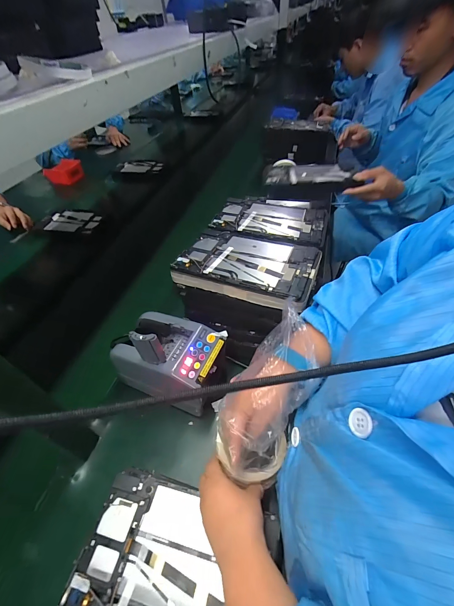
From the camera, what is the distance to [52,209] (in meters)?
1.40

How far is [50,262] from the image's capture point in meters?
1.10

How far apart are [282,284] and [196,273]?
15.1cm

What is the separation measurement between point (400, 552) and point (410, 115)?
1.17 metres

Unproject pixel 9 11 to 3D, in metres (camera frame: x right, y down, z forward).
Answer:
(-0.363, -0.485, 0.461)

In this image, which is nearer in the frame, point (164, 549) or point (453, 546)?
point (453, 546)

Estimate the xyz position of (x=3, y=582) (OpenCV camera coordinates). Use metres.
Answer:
(-0.314, 0.392, 0.389)

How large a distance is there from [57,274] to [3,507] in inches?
35.10

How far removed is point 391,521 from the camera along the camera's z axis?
143 millimetres

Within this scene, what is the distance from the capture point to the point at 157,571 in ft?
1.09

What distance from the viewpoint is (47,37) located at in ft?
1.77

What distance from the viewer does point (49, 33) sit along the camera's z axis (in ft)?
1.80

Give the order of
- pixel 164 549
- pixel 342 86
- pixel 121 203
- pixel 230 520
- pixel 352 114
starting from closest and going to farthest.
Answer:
pixel 230 520, pixel 164 549, pixel 121 203, pixel 352 114, pixel 342 86

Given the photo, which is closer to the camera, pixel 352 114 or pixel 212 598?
pixel 212 598

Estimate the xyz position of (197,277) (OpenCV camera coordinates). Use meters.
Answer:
(-0.051, -0.044, 0.481)

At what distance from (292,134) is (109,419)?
1.12 metres

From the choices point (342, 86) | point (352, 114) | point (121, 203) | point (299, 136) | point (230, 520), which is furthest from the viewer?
point (342, 86)

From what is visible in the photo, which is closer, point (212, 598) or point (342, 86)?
point (212, 598)

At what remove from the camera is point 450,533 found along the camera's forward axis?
12.4 centimetres

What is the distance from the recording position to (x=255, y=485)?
0.37 m

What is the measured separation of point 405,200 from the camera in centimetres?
73.1

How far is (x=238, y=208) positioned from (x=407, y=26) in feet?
2.60

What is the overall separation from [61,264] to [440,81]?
1.42 metres
